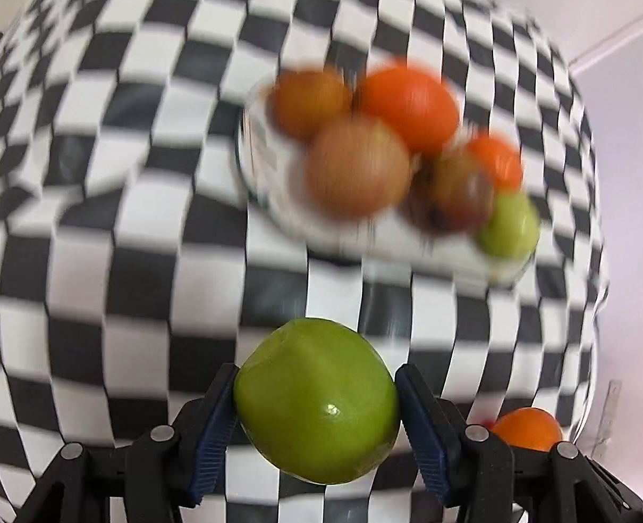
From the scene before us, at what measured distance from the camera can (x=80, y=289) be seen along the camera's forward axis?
5.96 inches

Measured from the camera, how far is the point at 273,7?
0.710 feet

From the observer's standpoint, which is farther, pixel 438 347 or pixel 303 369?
pixel 438 347

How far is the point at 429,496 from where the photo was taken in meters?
0.22

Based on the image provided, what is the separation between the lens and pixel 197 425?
3.03 inches

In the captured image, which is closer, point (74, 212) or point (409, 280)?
point (74, 212)

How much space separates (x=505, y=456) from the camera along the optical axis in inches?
2.36

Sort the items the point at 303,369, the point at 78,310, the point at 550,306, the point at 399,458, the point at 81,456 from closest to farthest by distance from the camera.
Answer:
the point at 81,456, the point at 303,369, the point at 78,310, the point at 399,458, the point at 550,306

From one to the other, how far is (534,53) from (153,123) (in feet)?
1.50

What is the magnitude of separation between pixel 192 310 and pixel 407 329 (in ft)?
0.47

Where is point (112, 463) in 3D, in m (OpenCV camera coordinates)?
(-0.056, 0.053, 0.060)

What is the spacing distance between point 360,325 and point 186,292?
0.11m

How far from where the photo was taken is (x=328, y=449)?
8.8 centimetres

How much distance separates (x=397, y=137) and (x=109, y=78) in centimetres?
21.3

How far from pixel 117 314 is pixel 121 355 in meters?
0.03

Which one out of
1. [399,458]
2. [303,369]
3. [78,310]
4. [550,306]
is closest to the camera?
[303,369]

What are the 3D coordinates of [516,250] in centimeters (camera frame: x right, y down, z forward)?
(16.3, -1.2, 23.7)

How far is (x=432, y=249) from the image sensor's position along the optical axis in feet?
0.80

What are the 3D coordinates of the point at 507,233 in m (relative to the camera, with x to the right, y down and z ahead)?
(0.150, -0.025, 0.232)

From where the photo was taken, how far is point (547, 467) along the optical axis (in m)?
0.06

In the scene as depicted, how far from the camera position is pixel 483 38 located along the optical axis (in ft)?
0.94

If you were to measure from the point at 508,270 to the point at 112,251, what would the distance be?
0.30 m
